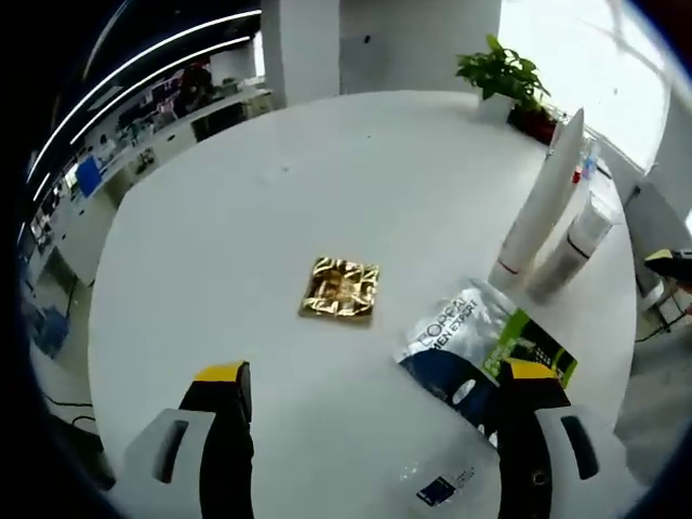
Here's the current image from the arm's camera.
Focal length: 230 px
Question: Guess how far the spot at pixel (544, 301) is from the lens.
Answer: ~7.2 in

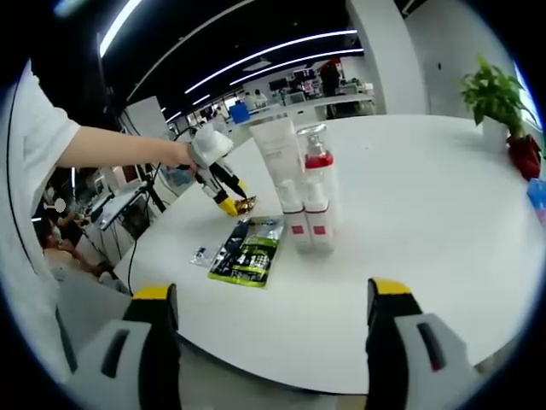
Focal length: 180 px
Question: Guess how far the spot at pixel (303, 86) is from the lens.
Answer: ~156.9 in

